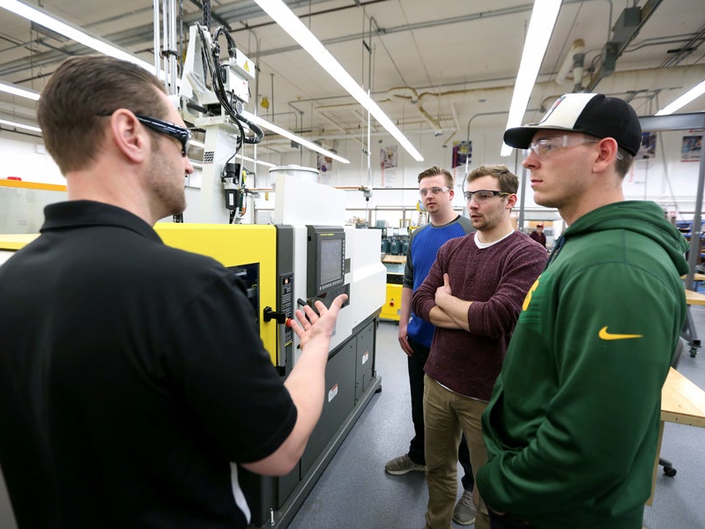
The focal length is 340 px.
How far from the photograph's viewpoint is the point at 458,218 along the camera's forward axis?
223 cm

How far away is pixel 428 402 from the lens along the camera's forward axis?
1.63m

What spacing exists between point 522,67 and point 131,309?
11.8 ft

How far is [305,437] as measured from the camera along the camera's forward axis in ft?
2.12

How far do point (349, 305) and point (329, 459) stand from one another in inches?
39.2

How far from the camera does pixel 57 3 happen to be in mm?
4274

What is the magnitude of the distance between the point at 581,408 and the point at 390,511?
5.47 ft

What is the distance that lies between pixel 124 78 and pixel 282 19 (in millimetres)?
2114

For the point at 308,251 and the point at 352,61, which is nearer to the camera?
the point at 308,251

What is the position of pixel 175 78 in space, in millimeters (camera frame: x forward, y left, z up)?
(1700, 877, 925)

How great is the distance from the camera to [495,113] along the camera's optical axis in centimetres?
789

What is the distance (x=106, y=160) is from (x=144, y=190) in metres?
0.07

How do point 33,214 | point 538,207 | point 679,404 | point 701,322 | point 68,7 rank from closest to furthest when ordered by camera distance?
point 679,404 < point 33,214 < point 68,7 < point 701,322 < point 538,207

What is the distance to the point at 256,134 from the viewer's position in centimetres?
186

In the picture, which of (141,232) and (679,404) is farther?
(679,404)

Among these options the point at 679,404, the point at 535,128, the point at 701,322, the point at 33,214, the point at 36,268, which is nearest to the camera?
the point at 36,268

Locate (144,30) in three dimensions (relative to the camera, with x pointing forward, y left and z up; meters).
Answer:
(4.45, 2.71, 3.04)

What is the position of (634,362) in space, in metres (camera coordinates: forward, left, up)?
(0.65, -0.53, -0.19)

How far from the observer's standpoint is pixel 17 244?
0.85 meters

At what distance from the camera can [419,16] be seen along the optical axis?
443cm

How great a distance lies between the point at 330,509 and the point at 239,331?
1.87m

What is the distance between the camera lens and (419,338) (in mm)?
2069

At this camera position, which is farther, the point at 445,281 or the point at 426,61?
the point at 426,61
